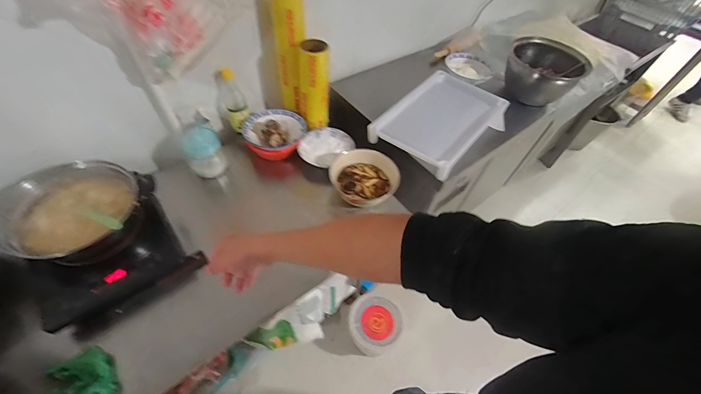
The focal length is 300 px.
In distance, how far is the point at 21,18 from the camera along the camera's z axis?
60.0cm

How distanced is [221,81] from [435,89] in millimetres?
755

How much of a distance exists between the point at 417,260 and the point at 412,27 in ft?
4.23

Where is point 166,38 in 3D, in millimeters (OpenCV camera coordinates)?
(-410, -352, 677)

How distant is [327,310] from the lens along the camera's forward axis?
1285 millimetres

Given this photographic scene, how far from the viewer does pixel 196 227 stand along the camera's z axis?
1.01m

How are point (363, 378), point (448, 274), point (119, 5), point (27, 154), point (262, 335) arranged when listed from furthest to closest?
1. point (363, 378)
2. point (262, 335)
3. point (27, 154)
4. point (119, 5)
5. point (448, 274)

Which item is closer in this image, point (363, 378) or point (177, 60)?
point (177, 60)

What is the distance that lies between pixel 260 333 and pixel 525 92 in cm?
130.6

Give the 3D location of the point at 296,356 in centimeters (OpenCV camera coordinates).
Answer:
(-23.2, 68.8, 130.7)

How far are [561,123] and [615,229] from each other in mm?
1210

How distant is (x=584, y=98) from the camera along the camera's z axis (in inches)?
50.10

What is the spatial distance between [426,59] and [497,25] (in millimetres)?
594

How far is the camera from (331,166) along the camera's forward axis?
2.966ft

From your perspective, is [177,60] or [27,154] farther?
[27,154]

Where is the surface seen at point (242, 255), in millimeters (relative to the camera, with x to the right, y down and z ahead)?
(-158, 86, 448)

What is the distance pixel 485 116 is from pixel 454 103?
122mm

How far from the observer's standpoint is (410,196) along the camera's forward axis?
1237 millimetres

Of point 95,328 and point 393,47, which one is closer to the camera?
point 95,328

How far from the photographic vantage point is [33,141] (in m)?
0.79

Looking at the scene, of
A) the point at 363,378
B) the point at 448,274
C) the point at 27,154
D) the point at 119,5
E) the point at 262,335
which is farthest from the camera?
the point at 363,378

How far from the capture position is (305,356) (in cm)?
131.5

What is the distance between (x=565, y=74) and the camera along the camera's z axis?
123.0 centimetres
